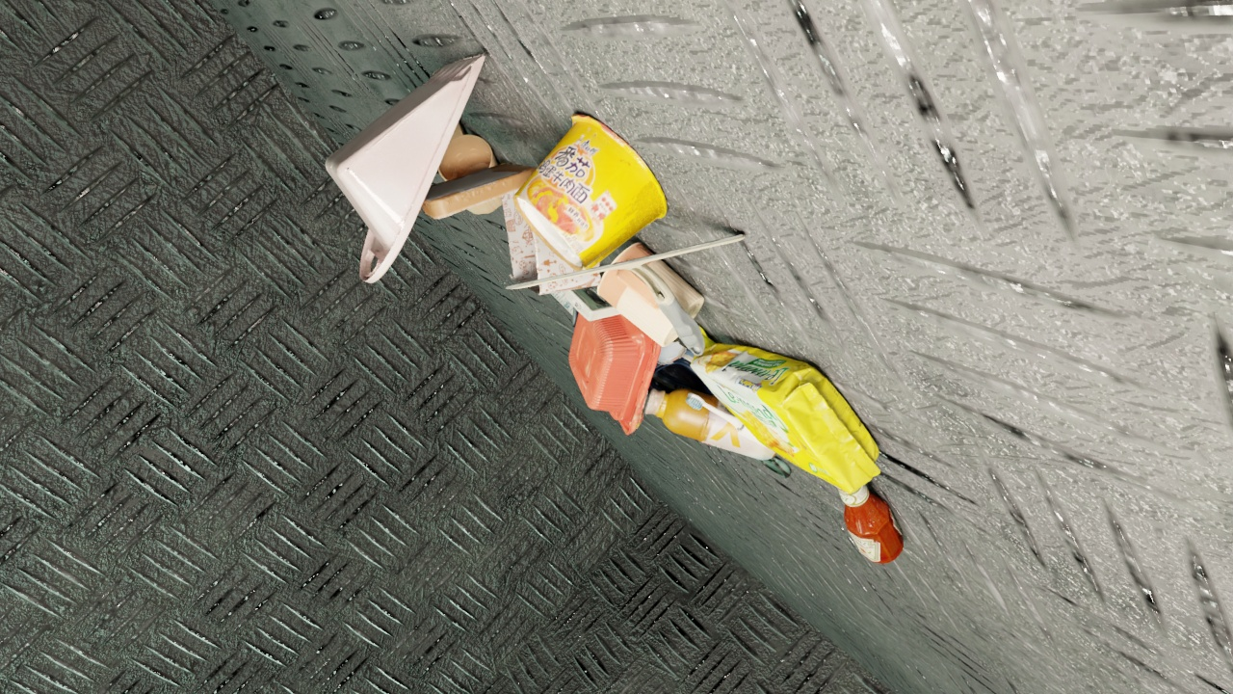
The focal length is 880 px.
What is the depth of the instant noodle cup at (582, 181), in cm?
92.1
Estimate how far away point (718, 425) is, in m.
1.189
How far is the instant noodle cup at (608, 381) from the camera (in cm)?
121.7
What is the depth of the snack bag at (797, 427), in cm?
103.2
